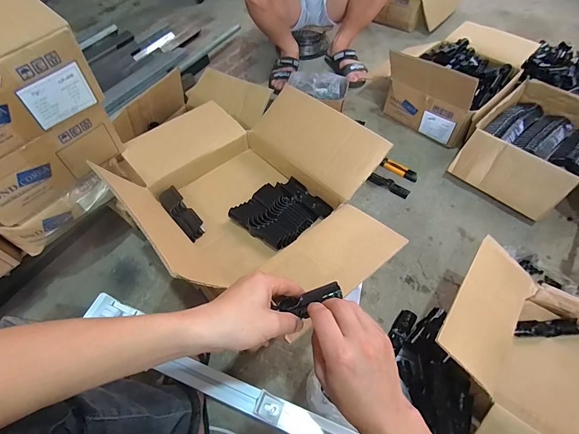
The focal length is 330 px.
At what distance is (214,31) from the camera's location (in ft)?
5.241

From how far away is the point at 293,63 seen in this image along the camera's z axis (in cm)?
131.9

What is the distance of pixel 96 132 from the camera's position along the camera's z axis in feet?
2.059

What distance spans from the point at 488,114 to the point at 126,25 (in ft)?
5.381

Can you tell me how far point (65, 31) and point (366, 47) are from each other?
52.68 inches

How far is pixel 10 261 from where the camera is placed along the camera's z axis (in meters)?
0.660

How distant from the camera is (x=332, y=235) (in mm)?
579

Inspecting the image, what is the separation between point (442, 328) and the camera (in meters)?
0.574

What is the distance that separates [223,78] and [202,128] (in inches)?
11.55

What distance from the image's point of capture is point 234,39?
1519 millimetres

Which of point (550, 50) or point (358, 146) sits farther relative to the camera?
point (550, 50)

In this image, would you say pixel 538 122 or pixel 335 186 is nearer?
pixel 335 186

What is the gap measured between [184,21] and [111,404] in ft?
6.013

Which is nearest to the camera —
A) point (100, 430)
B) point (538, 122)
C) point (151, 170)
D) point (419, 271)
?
point (100, 430)

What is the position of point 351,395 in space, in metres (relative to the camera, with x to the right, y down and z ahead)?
(0.056, 0.164, 0.307)

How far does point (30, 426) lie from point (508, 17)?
2215 millimetres

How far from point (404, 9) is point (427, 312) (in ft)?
4.531

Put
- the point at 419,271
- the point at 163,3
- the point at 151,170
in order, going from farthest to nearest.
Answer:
the point at 163,3 → the point at 419,271 → the point at 151,170

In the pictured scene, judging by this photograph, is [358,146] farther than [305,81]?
No

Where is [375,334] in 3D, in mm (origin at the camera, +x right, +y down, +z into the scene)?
(83, 115, 331)

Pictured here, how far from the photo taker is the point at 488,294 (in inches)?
24.99

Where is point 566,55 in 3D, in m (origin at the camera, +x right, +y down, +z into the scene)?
(1.018, -0.598, 1.310)

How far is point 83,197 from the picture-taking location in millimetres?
675
